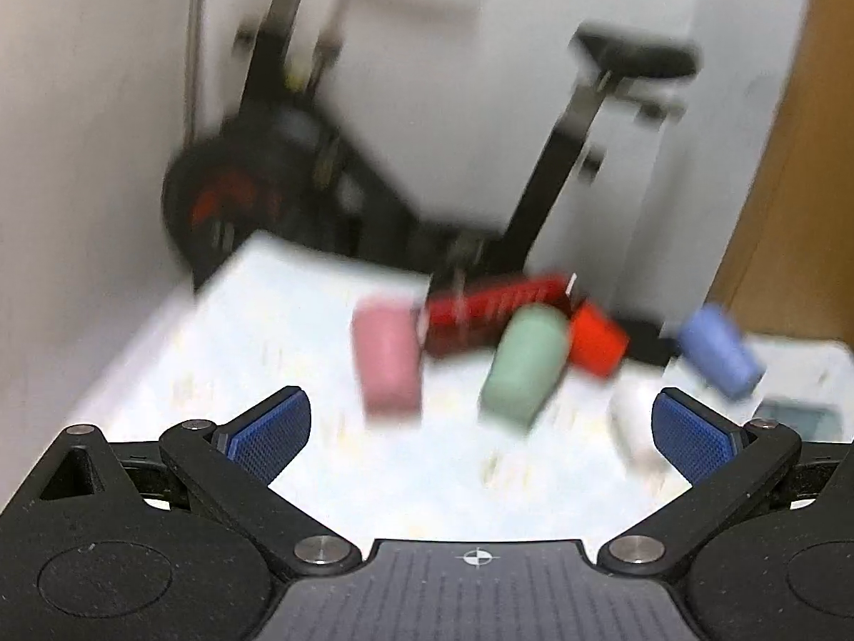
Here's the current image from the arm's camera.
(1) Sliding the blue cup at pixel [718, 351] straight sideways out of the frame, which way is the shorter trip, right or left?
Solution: Right.
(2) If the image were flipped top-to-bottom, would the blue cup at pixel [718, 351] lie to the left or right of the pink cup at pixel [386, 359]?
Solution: Right.
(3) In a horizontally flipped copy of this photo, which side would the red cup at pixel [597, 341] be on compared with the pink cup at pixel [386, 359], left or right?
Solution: Left.
